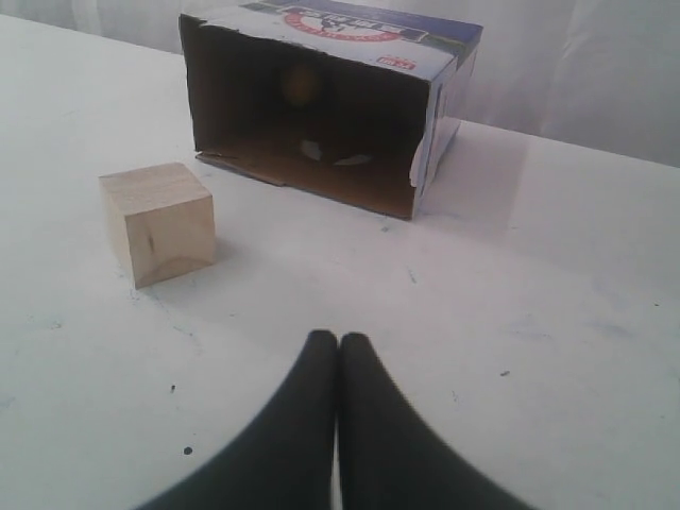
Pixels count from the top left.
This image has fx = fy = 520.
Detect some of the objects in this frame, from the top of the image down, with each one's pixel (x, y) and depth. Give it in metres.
- open cardboard box: [378, 126]; 0.644 m
- wooden cube: [159, 218]; 0.357 m

